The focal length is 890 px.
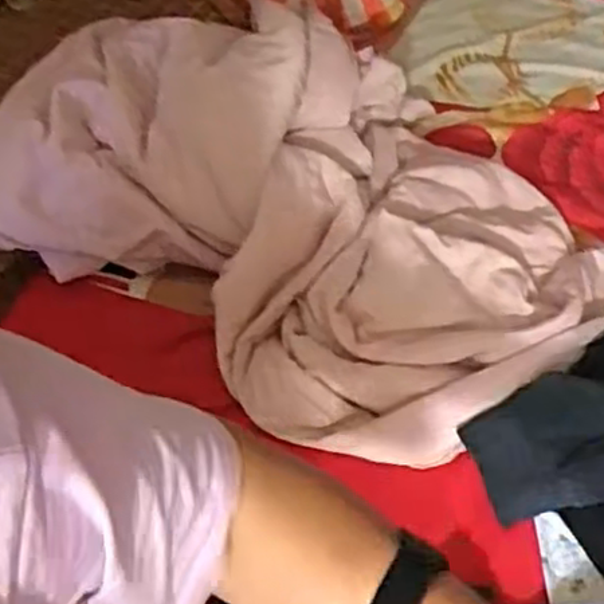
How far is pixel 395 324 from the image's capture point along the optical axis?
2.561 ft

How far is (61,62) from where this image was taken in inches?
34.86

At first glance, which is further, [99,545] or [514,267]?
[514,267]

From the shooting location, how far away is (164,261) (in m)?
0.910

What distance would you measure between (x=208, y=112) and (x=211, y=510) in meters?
0.478

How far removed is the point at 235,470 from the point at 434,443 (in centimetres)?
36.5

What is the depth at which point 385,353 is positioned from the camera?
2.526 ft

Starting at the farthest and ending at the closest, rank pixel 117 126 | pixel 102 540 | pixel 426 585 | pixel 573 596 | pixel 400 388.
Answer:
pixel 117 126
pixel 400 388
pixel 573 596
pixel 426 585
pixel 102 540

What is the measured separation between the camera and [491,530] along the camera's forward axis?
2.400 ft

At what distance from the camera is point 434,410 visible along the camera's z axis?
74.6cm

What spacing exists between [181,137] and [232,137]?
4.8cm

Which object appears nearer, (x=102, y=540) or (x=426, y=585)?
(x=102, y=540)

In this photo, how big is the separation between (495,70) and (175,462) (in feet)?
2.906

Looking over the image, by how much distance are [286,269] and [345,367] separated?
117 mm

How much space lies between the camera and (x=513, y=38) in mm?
1185

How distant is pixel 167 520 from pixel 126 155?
0.540 metres

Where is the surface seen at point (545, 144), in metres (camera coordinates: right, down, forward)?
(0.291, -0.188, 1.051)

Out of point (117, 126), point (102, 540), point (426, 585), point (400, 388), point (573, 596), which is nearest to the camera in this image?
point (102, 540)

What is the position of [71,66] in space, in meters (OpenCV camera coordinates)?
(-0.224, -0.230, 0.881)

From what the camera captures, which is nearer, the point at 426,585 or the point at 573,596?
the point at 426,585

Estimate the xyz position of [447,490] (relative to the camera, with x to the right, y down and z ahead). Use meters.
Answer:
(0.123, 0.159, 0.744)

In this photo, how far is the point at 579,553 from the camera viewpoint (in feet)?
2.314

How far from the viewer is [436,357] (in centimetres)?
77.0
